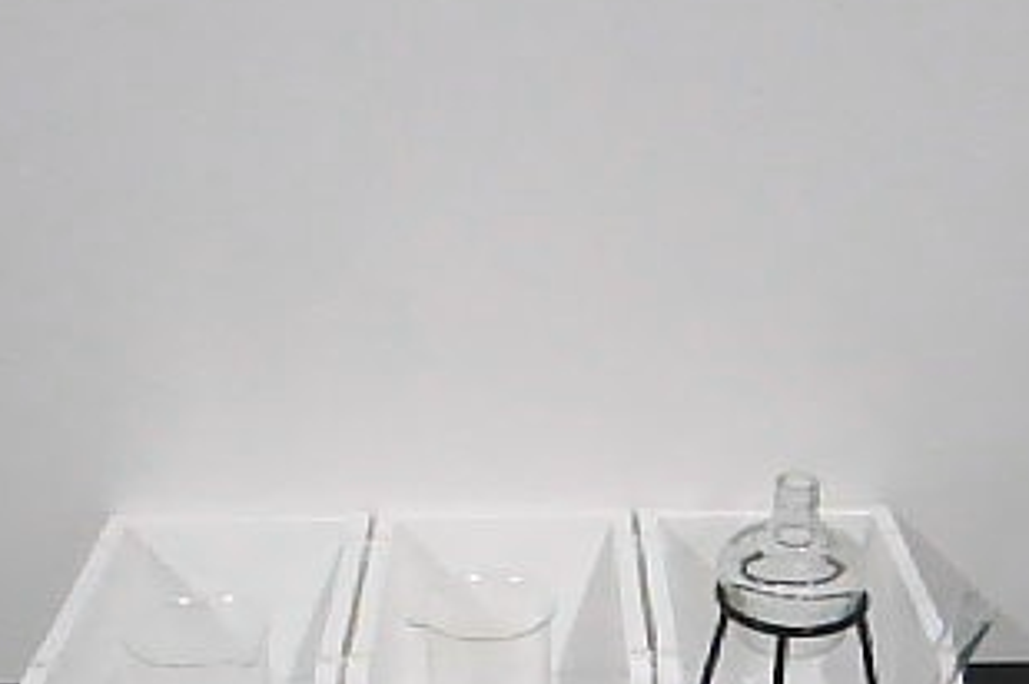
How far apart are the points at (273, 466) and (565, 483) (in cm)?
17.4
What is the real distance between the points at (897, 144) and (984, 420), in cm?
17.3
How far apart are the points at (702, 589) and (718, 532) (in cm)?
3.8
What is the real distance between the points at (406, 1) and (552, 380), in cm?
22.6
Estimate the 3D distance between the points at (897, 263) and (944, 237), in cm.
3.0
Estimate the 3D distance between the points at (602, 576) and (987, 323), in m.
0.271
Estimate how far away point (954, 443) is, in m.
0.975
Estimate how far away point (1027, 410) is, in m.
0.971
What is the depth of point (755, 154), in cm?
90.6
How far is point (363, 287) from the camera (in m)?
0.926
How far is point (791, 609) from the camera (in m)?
0.868
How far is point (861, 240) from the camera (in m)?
0.926
